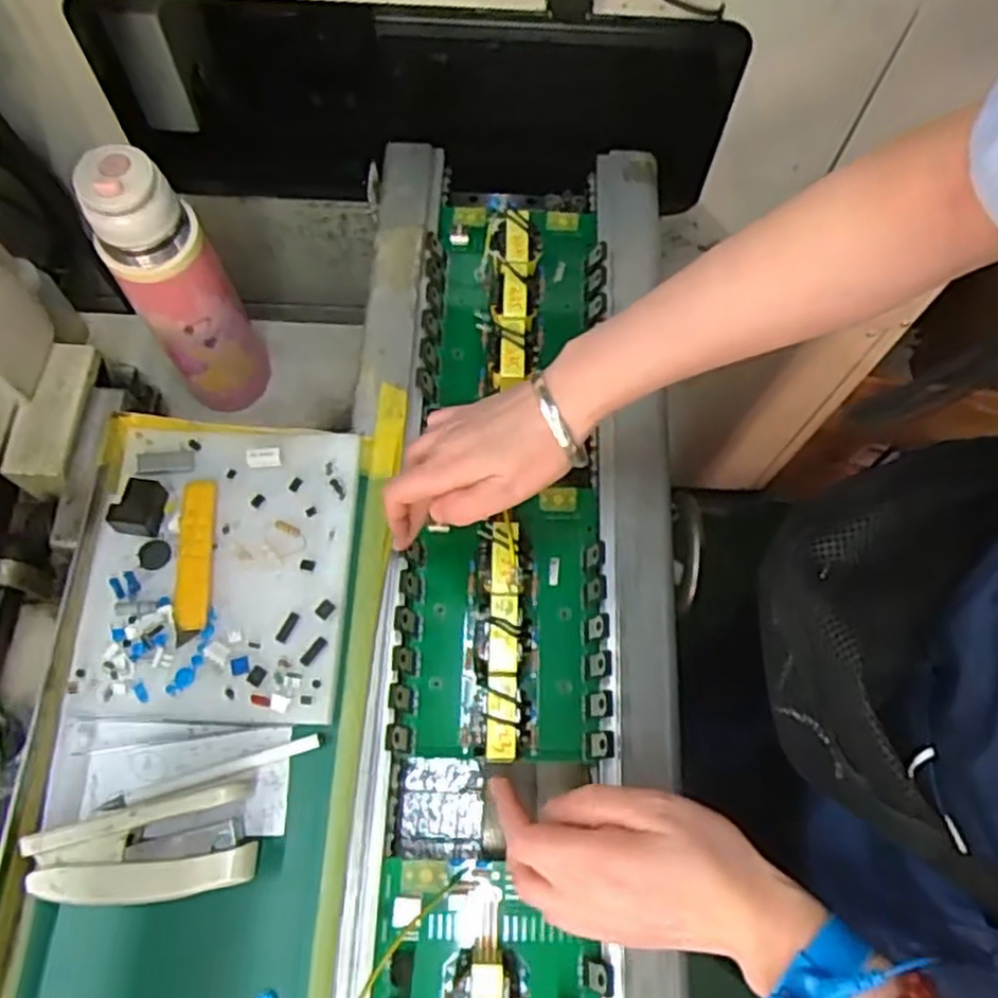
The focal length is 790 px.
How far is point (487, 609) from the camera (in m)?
0.450
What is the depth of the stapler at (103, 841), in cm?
42.8
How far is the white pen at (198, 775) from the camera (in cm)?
45.1
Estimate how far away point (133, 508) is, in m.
0.488
